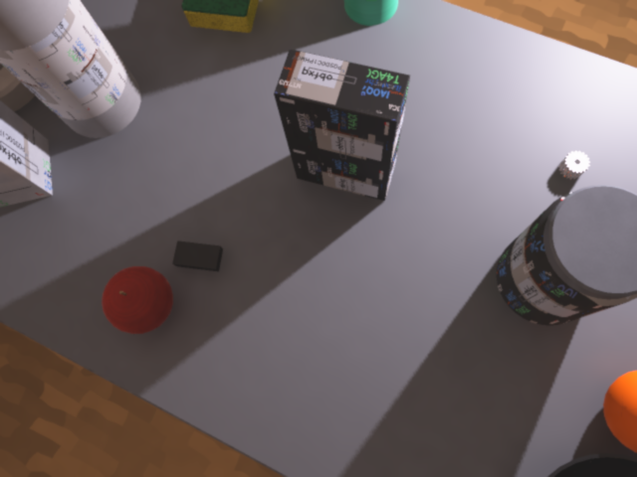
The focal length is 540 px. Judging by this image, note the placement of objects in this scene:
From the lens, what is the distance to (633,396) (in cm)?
42.7

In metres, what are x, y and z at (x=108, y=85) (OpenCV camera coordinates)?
(-0.204, -0.149, 0.526)

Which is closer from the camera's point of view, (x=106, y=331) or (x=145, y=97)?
(x=106, y=331)

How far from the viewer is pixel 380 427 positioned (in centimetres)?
48.3

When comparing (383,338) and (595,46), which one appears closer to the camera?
(383,338)

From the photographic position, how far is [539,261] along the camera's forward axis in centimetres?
39.3

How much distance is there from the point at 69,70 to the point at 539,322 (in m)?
0.474

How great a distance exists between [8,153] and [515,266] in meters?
0.464

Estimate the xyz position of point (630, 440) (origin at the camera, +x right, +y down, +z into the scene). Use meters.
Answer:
(0.247, 0.160, 0.428)

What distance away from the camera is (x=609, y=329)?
49.4 cm

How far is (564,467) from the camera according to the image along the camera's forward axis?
0.437 m

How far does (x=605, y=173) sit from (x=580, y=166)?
0.035 m

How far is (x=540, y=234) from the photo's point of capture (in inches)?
15.60

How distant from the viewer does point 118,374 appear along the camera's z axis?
51.2 centimetres

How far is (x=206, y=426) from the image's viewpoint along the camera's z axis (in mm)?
494

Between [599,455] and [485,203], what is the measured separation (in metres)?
0.240

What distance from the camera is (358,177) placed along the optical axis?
50.2cm

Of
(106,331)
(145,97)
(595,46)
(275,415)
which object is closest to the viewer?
(275,415)

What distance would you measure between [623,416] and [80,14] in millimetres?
557

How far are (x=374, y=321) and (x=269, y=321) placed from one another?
10.0 cm

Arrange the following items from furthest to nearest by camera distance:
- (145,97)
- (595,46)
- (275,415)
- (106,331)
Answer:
1. (595,46)
2. (145,97)
3. (106,331)
4. (275,415)

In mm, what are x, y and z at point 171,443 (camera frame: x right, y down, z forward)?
(-324, 453, 1193)

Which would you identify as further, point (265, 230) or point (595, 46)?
point (595, 46)
